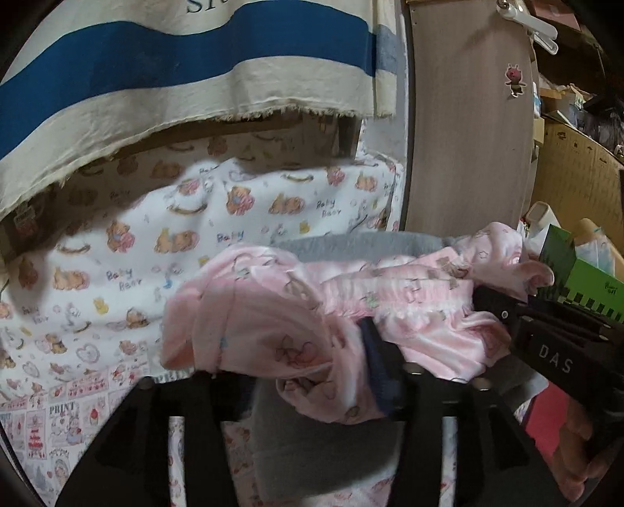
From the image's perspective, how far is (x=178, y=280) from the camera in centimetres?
22.8

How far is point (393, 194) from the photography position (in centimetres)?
36.8

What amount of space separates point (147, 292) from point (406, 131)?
44.0 centimetres

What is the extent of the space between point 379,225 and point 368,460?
338mm

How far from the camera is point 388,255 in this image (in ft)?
0.717

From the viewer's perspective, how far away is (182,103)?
0.590 feet

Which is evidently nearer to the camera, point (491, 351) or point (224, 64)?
point (491, 351)

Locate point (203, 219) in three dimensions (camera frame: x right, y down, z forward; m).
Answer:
(-0.105, -0.040, 0.217)

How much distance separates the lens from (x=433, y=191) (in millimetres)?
343

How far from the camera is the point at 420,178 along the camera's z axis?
1.164 ft

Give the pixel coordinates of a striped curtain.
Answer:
(155, 58)

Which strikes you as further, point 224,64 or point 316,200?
point 316,200

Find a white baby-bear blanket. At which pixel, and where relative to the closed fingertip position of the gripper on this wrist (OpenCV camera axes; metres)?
(194, 218), offset (-0.112, -0.076, 0.080)

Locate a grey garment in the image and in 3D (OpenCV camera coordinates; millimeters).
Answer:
[320,456], at (5, 105, 96)

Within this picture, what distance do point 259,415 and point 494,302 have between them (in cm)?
16.0

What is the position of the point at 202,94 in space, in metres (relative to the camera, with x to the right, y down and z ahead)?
(-0.113, -0.174, 0.188)

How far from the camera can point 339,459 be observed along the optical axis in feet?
0.309

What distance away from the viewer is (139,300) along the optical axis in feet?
0.660

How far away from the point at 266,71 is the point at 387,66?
14.3 centimetres

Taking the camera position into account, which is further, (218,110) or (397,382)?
(218,110)
